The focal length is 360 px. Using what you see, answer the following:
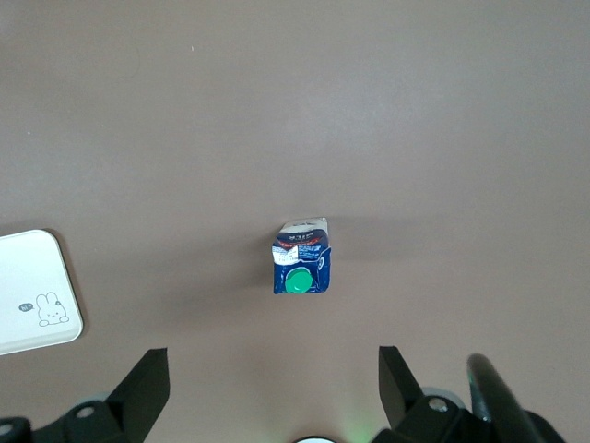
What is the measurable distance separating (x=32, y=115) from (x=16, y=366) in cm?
48.7

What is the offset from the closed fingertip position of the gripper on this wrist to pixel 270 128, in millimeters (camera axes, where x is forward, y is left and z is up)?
(443, 34, 220)

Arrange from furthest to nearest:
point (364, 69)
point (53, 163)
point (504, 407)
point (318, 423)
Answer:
point (318, 423), point (53, 163), point (364, 69), point (504, 407)

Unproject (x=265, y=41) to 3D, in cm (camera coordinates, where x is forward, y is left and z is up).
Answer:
(58.2, 5.1, 29.7)

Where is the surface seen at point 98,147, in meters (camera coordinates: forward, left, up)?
(0.620, 0.348, 0.132)

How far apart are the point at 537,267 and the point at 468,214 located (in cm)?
16.3

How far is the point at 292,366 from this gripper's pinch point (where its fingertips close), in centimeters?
56.3

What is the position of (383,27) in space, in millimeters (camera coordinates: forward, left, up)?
(573, -140, 317)

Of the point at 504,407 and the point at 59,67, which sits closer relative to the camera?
the point at 504,407

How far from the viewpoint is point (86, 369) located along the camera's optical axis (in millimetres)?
696

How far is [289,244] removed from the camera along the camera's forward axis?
18.16 inches

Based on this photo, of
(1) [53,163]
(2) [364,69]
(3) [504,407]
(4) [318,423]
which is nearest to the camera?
(3) [504,407]

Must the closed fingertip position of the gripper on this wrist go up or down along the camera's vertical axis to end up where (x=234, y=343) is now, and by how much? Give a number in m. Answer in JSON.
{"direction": "down", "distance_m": 0.170}

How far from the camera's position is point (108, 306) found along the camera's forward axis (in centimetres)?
67.1

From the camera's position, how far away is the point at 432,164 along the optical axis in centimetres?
61.0

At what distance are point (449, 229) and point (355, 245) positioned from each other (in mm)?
168

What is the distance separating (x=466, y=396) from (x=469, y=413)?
2.257ft

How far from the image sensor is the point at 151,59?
1.943 ft

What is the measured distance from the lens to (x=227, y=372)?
0.69m

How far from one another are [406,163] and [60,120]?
0.60m

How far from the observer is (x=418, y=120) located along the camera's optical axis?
598mm

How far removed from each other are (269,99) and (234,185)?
0.16m

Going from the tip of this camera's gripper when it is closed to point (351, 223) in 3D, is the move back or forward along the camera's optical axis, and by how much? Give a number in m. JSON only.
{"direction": "forward", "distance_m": 0.468}

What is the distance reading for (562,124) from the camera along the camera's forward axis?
593 millimetres

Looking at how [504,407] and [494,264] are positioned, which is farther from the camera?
[494,264]

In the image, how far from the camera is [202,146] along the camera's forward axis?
0.61 metres
